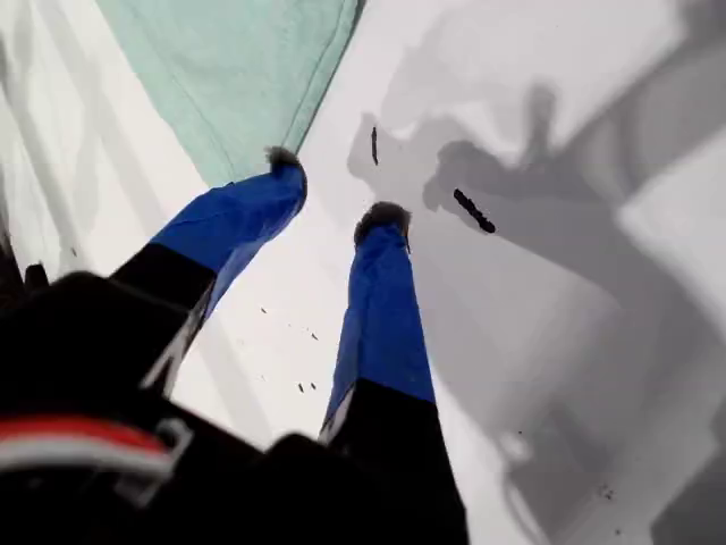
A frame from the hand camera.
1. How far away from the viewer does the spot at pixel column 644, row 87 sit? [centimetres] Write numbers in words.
twelve centimetres
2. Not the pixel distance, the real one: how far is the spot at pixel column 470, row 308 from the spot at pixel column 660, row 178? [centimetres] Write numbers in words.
seven centimetres
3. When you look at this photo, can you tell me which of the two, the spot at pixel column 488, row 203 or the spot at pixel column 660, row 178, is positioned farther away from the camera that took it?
the spot at pixel column 488, row 203
